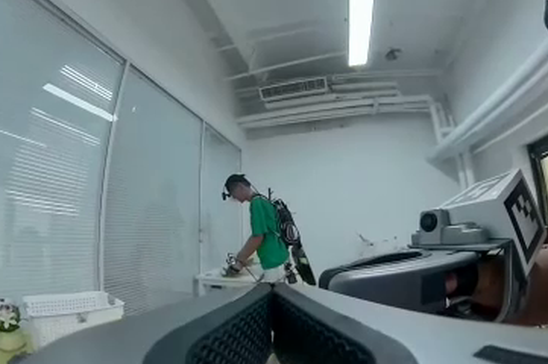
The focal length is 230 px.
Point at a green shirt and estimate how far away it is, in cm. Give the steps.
Position in the image: (272, 252)
Opposite edges: (256, 197), (276, 265)
Size in the image = sqrt((276 - 256)^2 + (265 - 197)^2) = 71 px
True size ≈ 61.0 cm
Distance from the camera = focal length * true size / size in the image = 230 * 61.0 / 71 = 197.6 cm
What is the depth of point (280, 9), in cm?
215.2
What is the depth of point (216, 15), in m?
2.280
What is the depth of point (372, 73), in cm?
286.7
